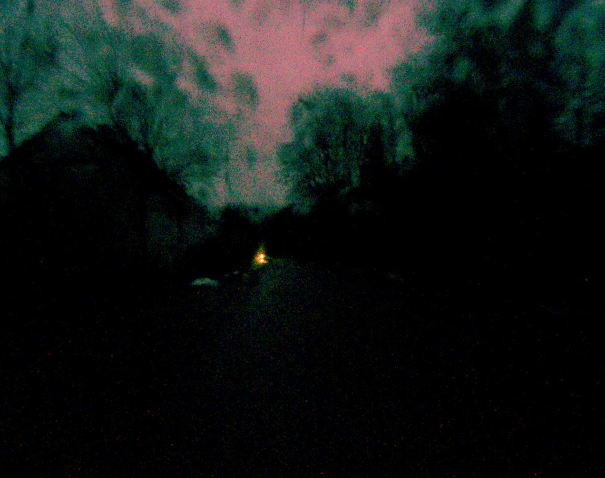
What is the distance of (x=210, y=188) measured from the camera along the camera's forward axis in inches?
936

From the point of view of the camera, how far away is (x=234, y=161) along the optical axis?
70.0ft

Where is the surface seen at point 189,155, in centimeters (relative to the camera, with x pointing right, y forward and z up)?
(-516, 2022, 352)

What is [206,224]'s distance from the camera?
42190 mm

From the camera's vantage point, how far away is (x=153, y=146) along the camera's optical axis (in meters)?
19.0

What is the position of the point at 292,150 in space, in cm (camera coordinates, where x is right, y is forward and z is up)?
(-272, 6795, 1235)

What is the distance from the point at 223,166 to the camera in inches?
850

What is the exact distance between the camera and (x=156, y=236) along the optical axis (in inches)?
1172

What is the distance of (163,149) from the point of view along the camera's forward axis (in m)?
22.2

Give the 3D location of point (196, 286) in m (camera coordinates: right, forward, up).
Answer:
(-5.35, 21.91, -2.21)

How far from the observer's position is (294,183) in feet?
188

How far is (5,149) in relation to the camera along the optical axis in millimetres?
23183
